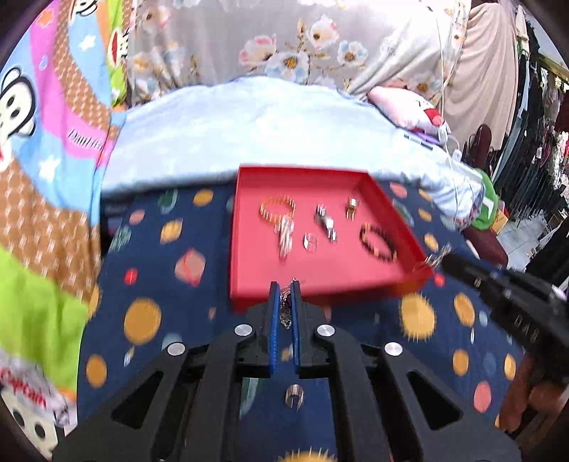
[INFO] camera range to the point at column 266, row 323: 8.6 centimeters
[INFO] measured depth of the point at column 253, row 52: 76.8 centimeters
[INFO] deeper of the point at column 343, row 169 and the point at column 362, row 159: the point at column 362, row 159
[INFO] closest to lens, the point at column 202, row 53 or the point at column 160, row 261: the point at column 160, row 261
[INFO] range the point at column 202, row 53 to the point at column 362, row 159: 90.3 centimeters
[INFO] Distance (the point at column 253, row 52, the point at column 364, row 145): 74.8 centimeters
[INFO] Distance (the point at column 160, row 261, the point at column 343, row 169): 33.8 centimeters
